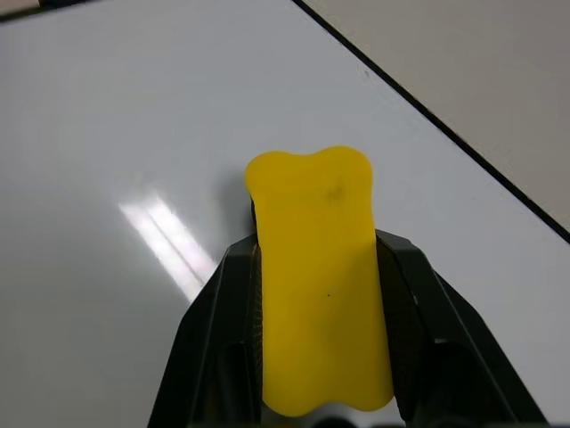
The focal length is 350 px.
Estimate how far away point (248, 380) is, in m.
0.063
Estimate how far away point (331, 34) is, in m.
0.144
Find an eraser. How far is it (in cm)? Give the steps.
Position in the image: (319, 275)
Opposite edges: (308, 154), (328, 402)
Size in pixels = √((328 - 308)² + (402 - 154)²) = 249 px
Actual size ≈ 6.1 cm
Distance = focal length × actual size / size in pixels = 350 × 6.1 / 249 = 8.6 cm
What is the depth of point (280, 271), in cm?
8.6
